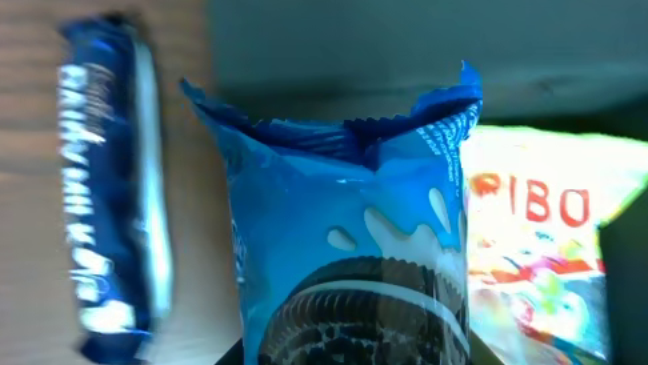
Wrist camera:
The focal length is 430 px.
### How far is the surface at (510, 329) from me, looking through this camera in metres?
0.202 m.

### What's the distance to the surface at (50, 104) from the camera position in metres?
0.205 m.

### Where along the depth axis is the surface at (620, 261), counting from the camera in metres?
0.216 m.

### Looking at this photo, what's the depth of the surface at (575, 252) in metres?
0.219 m.

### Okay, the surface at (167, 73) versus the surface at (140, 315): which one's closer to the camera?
The surface at (140, 315).

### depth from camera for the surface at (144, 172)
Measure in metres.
0.194 m.

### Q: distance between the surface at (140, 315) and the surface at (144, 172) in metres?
0.060 m.

